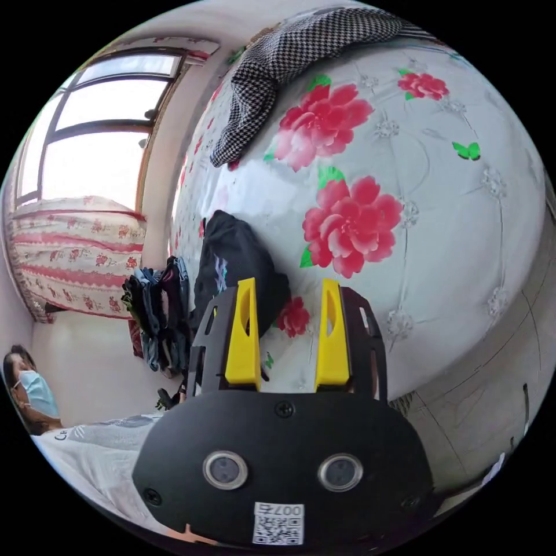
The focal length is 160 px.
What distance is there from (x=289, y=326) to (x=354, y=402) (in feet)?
0.644

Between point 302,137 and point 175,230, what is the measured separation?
1203mm

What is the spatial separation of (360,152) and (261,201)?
7.28 inches

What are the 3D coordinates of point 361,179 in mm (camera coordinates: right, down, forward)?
(90, -112, 143)

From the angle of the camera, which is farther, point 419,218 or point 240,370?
point 419,218

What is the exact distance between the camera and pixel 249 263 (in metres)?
0.221

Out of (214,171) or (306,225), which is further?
(214,171)

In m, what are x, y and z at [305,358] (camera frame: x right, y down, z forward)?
(0.038, 0.109, 0.217)

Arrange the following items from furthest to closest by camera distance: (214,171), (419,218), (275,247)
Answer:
(214,171) > (275,247) > (419,218)

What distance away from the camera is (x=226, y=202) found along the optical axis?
381mm

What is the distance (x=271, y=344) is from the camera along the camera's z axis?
0.891 feet

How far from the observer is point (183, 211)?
0.821 meters

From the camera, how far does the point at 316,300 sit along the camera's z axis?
20.0cm

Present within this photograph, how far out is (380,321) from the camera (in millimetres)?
138

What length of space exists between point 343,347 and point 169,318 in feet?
3.180

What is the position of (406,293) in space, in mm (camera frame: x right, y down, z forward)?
(115, 10, 120)

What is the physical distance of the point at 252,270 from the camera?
21.4 centimetres

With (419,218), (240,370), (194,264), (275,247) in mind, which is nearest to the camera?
(240,370)

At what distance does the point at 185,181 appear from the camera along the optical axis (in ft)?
2.698

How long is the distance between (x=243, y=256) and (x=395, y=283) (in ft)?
0.647

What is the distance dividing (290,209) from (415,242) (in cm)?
16.9

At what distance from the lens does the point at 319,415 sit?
0.041 meters

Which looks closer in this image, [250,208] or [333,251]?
[333,251]
